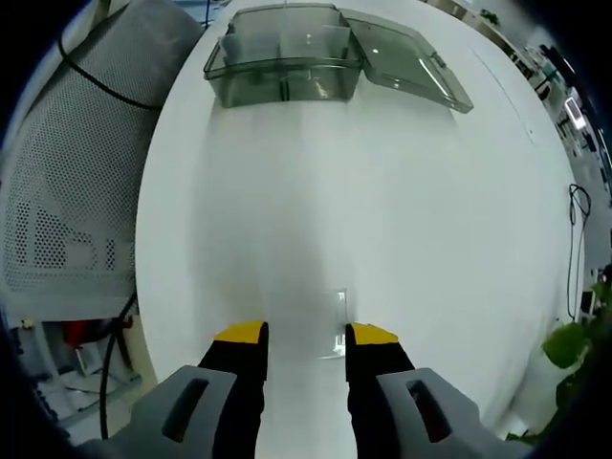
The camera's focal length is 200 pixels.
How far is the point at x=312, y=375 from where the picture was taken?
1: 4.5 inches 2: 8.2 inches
1: 4.5 inches
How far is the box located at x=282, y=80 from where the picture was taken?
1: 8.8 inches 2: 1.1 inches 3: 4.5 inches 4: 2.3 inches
3: 4.5 inches
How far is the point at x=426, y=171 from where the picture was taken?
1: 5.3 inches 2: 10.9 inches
1: 5.3 inches
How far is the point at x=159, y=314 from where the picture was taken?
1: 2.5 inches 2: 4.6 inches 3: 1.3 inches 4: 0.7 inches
2: 4.6 inches
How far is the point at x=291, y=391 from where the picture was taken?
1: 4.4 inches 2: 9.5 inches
1: 4.4 inches
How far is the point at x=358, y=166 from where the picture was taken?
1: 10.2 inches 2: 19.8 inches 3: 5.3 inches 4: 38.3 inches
3: 5.3 inches
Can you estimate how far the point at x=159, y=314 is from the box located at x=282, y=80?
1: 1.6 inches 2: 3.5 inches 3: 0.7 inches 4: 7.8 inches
4: 7.8 inches
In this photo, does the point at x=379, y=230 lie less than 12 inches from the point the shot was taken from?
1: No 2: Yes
2: Yes
